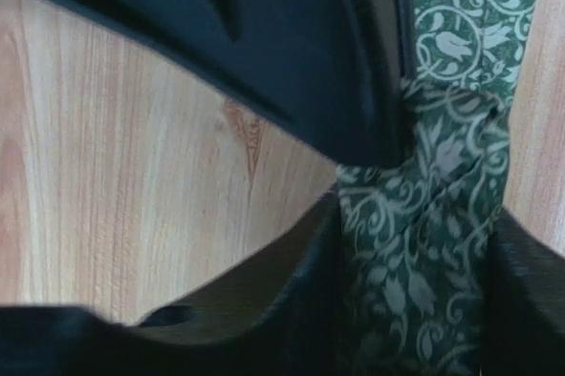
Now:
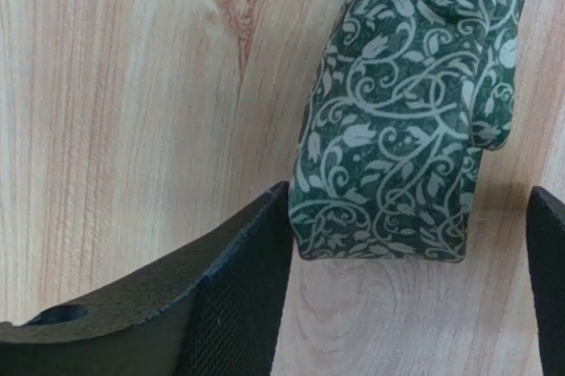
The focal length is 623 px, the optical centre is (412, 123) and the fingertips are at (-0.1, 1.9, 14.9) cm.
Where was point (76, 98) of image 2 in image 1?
[100, 206]
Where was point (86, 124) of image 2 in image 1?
[109, 229]
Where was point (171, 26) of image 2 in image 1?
[184, 137]
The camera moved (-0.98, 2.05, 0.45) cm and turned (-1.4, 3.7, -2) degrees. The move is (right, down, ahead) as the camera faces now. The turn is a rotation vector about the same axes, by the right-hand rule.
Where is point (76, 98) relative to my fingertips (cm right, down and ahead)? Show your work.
Same point in image 1: (100, 206)
Lens distortion: small
Without the rotation = (100, 206) rotated by (1.4, -3.7, 2) degrees = (46, 181)
Shift in y = 181 - 98 = 83 px
Pixels from centre = 181 - 123 = 58 px
Depth = (focal length · move down - pixels from centre · move ahead) / shift = (623 · 2.05 - 58 · 0.45) / 83 = (1277.15 - 26.1) / 83 = 1251.05 / 83 = 15.1 cm
Right of the camera = (x - centre x) · depth / focal length = (76 - 412) · 15.1 / 623 = -8.1 cm
Down from the camera = (y - centre y) · depth / focal length = (98 - 123) · 15.1 / 623 = -0.6 cm
From the fingertips = (right, down, depth) - fingertips = (-8.1, -0.6, 15.1) - (-0.1, 1.9, 14.9) = (-8.0, -2.5, 0.2) cm
Between the fingers? no
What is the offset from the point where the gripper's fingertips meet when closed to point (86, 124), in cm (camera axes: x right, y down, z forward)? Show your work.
Same point in image 1: (109, 229)
Lens distortion: small
Without the rotation = (109, 229) rotated by (1.4, -3.7, 2) degrees = (55, 205)
Shift in y = 205 - 124 = 81 px
Pixels from centre = 205 - 123 = 82 px
Depth = (focal length · move down - pixels from centre · move ahead) / shift = (623 · 2.05 - 82 · 0.45) / 81 = (1277.15 - 36.9) / 81 = 1240.25 / 81 = 15.3 cm
Right of the camera = (x - centre x) · depth / focal length = (86 - 412) · 15.3 / 623 = -8.0 cm
Down from the camera = (y - centre y) · depth / focal length = (124 - 123) · 15.3 / 623 = 0.0 cm
From the fingertips = (right, down, depth) - fingertips = (-8.0, 0.0, 15.3) - (-0.1, 1.9, 14.9) = (-7.9, -1.9, 0.4) cm
Between the fingers? no
